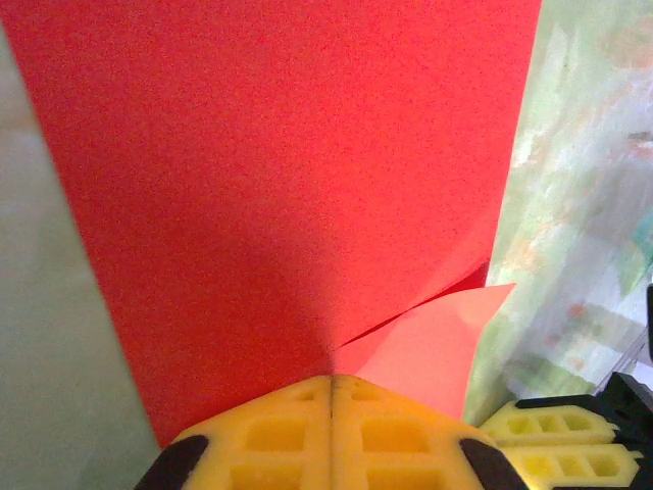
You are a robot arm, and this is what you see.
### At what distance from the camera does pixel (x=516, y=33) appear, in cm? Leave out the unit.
9.4

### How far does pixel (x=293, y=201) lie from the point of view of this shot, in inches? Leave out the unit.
2.7

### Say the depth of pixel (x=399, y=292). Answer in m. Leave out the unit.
0.098

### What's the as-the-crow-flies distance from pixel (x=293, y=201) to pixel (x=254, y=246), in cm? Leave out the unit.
1.0

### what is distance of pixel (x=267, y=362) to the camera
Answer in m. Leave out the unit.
0.077

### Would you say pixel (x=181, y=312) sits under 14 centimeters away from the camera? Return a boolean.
true

